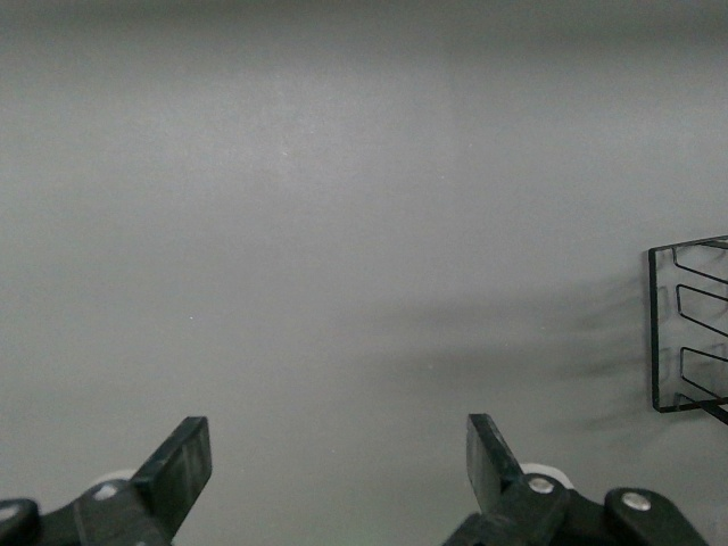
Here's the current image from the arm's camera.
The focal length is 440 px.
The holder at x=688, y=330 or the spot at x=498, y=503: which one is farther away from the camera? holder at x=688, y=330
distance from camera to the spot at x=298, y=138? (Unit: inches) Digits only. 22
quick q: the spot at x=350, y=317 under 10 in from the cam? No.
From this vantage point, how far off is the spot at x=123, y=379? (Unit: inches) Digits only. 24
